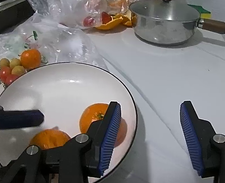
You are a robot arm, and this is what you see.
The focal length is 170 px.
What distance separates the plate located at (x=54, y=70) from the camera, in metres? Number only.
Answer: 0.244
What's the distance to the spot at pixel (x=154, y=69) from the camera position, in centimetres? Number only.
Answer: 28.8
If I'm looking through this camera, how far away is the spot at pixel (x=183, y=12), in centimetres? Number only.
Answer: 34.5
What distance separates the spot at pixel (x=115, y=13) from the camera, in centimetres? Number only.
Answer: 43.1
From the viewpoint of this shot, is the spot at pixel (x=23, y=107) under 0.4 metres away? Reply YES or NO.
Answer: YES.
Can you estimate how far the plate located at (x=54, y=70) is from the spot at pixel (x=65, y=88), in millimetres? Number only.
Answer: 31
